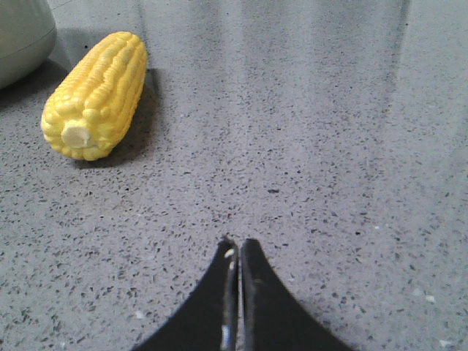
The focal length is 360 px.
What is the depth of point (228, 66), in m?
0.349
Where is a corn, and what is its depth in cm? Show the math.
Position in the image: (96, 96)
Endpoints: (71, 71), (131, 123)
Apparent size = sqrt((131 - 71)^2 + (123 - 71)^2) = 79 px
True size ≈ 5.0 cm
Depth = focal length * true size / apparent size = 360 * 5.0 / 79 = 22.8 cm
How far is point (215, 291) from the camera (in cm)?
8.4
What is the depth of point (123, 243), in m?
0.178
